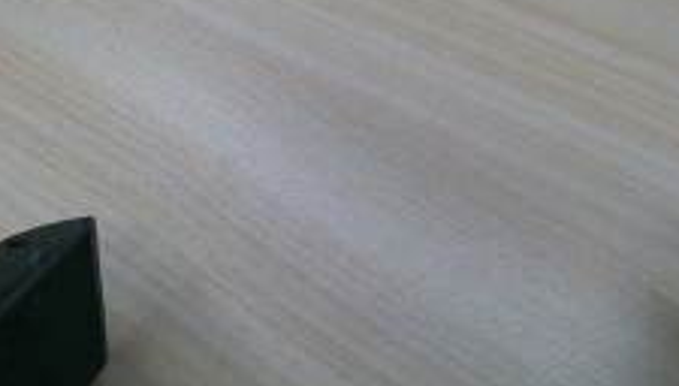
Prompt: The surface at <1, 137> to the surface at <559, 312>, how far? Answer in cm. Tell me briefly.
Response: Roughly 10 centimetres.

Prompt: The surface at <442, 260> is how far from the camera? Answer in cm. Answer in a sentence.
Response: Its depth is about 11 centimetres.

Prompt: Measure the surface at <442, 260> to the surface at <351, 7>, straight line. Answer in cm. Answer in a sentence.
Response: My estimate is 6 centimetres.

Prompt: Is the surface at <671, 22> more remote from the camera than the surface at <559, 312>?
Response: yes

Prompt: How far is the surface at <28, 236> from where the picture was taken? Answer in cm. Tell me briefly.
Response: 7 centimetres.

Prompt: how far apart the surface at <671, 22> and the surface at <46, 369>
Answer in cm. Tell me briefly.
Response: About 13 centimetres.

Prompt: The surface at <46, 369> or the surface at <351, 7>, which one's closer? Tell me briefly.
Response: The surface at <46, 369>, by the look of it.

